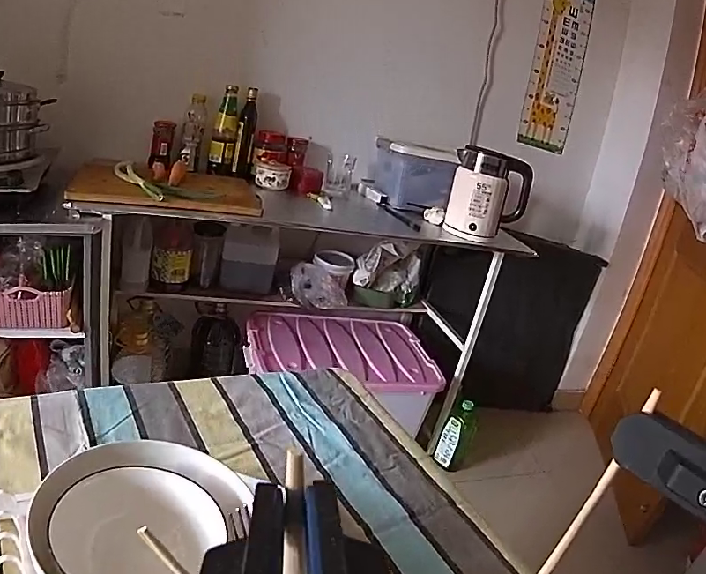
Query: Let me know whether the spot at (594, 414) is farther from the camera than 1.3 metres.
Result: yes
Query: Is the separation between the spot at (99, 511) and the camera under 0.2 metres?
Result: no
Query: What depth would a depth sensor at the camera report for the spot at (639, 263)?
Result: 1.96 metres
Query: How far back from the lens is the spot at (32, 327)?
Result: 1.07 metres
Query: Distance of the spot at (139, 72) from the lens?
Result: 1.35 metres
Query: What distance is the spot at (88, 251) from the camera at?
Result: 1.06 metres
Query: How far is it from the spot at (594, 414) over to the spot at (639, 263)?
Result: 0.65 metres
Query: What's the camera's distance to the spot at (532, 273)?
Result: 1.84 metres
